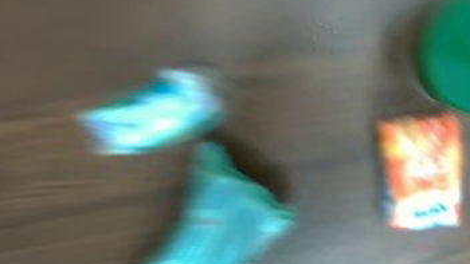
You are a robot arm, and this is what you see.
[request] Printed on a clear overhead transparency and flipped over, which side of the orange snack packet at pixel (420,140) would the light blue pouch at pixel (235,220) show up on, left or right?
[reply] right
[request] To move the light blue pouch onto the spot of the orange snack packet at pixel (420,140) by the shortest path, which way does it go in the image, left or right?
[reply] right
